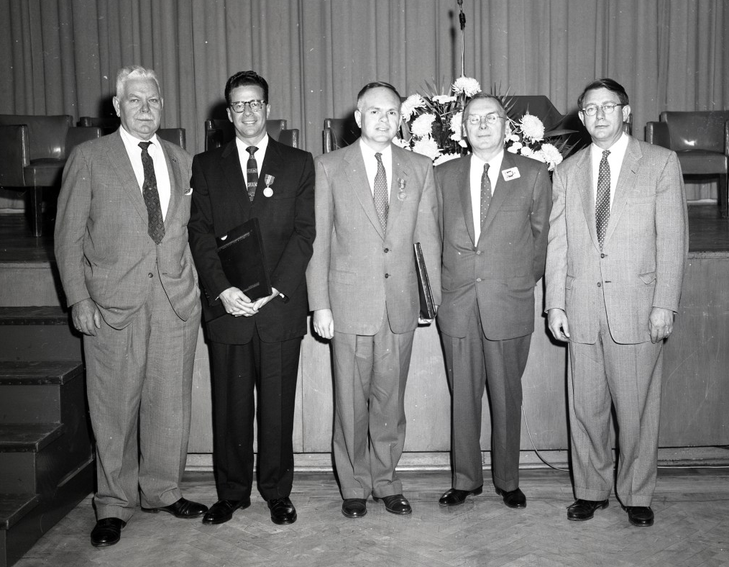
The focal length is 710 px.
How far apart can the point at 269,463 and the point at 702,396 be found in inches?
80.9

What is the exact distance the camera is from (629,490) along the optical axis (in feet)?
9.41

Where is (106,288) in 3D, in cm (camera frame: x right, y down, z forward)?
(-99, 2, 273)

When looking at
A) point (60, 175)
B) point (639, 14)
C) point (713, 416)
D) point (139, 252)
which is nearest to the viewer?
point (139, 252)

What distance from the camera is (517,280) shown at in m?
2.88

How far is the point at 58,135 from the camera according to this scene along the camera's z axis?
237 inches

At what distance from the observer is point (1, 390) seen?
9.60ft

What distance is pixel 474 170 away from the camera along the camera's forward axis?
293 cm

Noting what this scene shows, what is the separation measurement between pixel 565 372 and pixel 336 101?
4.96 meters

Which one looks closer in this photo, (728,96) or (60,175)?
(60,175)

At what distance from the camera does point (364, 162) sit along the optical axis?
9.30 ft

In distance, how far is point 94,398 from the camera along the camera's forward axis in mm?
2816

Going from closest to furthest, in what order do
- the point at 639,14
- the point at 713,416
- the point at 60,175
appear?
the point at 713,416
the point at 60,175
the point at 639,14

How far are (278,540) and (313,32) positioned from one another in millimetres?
5963

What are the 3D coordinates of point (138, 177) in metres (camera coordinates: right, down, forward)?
(-0.89, -0.42, 2.81)

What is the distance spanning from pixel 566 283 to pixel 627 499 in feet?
2.95

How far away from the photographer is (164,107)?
7597 millimetres

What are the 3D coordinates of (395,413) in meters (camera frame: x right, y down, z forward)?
(0.13, 0.53, 2.92)

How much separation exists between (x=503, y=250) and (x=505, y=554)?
1.15 metres

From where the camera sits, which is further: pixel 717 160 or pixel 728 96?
pixel 728 96

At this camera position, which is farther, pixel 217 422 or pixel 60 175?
pixel 60 175

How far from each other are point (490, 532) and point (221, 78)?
606 centimetres

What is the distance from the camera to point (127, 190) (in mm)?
2749
